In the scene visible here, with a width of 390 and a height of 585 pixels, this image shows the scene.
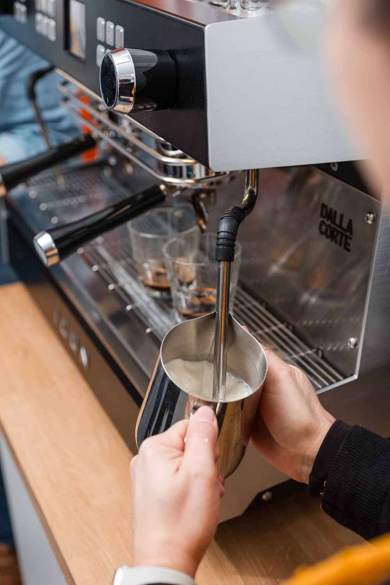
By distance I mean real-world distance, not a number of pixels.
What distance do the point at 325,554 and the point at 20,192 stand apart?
0.80 m

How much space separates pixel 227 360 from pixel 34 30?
56 centimetres

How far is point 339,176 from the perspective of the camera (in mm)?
568

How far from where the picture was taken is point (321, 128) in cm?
42

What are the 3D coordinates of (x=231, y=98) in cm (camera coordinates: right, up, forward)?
(2, 13, 39)

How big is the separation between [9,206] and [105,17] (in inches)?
23.4

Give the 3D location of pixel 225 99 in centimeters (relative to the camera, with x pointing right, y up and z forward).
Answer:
(2, 13, 39)

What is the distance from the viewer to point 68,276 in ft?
2.83

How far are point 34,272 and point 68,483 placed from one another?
42 cm

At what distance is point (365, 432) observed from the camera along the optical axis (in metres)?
0.50

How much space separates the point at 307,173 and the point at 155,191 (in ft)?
0.56

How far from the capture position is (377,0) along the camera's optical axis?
0.30m

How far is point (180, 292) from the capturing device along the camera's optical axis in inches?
28.3

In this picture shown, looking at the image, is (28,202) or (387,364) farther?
(28,202)

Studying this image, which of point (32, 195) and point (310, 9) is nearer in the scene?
point (310, 9)

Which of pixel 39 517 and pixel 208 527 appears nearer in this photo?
pixel 208 527

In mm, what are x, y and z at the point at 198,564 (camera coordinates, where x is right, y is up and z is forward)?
(2, -180, 383)

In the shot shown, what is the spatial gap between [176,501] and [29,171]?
0.57m

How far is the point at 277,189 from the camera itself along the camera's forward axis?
693 millimetres

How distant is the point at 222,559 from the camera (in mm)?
613

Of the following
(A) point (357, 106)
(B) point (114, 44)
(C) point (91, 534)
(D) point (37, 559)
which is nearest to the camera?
(A) point (357, 106)

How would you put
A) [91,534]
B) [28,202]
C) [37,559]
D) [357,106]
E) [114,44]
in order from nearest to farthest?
[357,106] → [114,44] → [91,534] → [37,559] → [28,202]

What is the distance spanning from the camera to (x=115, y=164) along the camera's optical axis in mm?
1073
